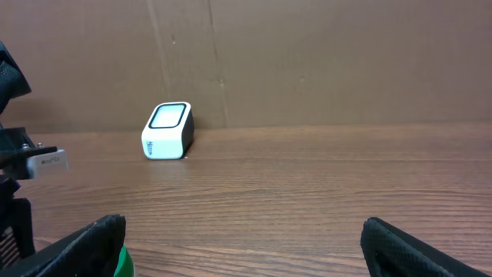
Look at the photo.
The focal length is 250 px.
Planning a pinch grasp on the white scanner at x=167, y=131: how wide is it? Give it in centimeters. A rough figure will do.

11 cm

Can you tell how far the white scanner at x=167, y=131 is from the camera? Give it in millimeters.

511 mm

